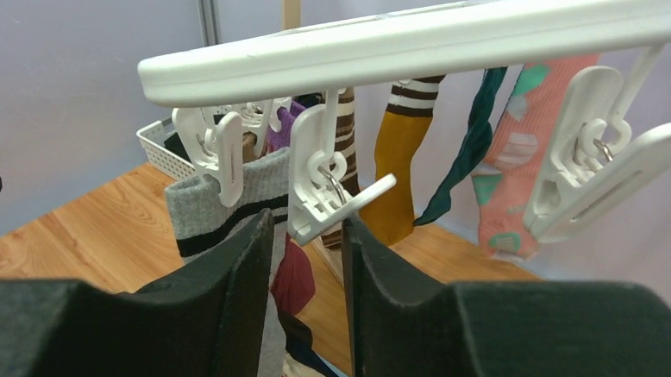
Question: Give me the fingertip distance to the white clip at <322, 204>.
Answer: roughly 0.04 m

